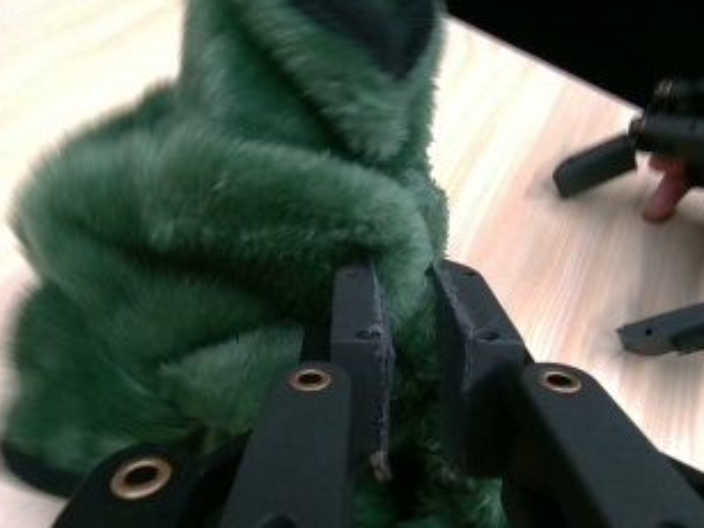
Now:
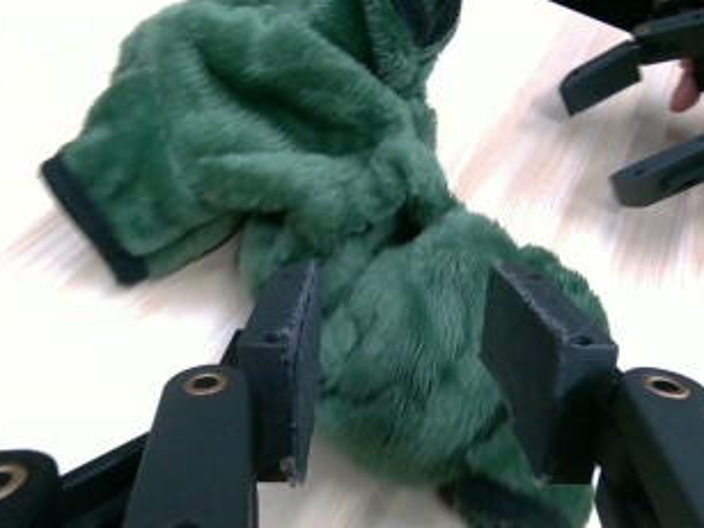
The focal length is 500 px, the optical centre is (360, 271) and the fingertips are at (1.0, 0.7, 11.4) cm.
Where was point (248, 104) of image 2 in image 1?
[182, 272]
